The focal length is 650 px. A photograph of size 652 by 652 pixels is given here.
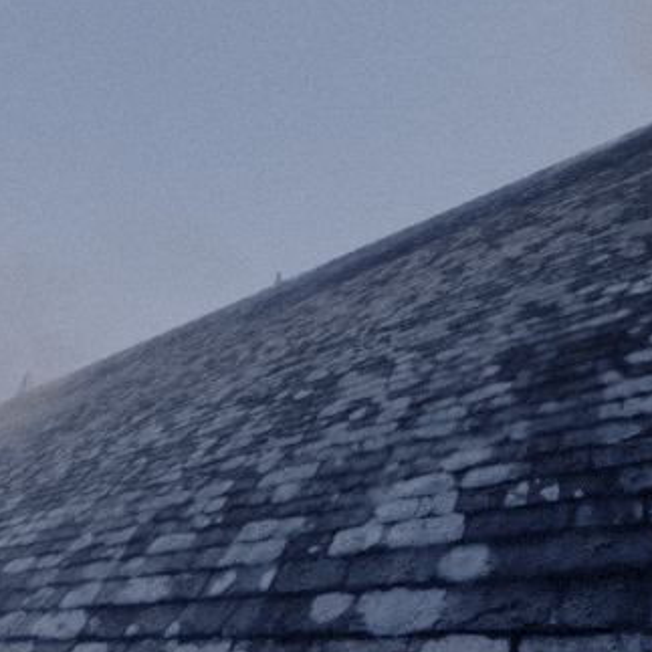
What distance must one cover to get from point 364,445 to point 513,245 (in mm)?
3749

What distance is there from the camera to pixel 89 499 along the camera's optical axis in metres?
7.65

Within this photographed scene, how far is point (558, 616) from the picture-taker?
310cm

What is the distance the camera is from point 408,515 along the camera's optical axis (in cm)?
434

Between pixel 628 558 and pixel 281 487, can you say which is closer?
pixel 628 558

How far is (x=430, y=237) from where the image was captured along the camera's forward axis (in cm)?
1069

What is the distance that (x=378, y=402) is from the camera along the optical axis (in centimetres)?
606

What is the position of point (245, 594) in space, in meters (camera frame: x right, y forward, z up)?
(-0.57, 4.45, -1.88)

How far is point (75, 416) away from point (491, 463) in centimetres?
1015

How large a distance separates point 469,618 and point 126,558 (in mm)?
3638

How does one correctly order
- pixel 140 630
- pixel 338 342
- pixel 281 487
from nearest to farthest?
pixel 140 630 → pixel 281 487 → pixel 338 342

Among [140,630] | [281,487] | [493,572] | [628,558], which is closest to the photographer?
[628,558]

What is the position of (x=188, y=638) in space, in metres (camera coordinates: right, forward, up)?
(-0.94, 4.30, -2.13)

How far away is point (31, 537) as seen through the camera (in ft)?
24.6

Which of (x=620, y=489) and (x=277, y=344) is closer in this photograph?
(x=620, y=489)

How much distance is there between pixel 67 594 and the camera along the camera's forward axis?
576 centimetres

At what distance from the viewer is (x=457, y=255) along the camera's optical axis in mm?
8788

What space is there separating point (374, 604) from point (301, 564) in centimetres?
82

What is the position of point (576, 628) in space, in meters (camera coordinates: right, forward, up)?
(1.13, 3.00, -1.38)

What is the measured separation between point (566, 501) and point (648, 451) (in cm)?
55

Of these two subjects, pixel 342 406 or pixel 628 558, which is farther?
pixel 342 406

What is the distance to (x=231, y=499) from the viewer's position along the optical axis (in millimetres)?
5814

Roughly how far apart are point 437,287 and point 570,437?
4.00m
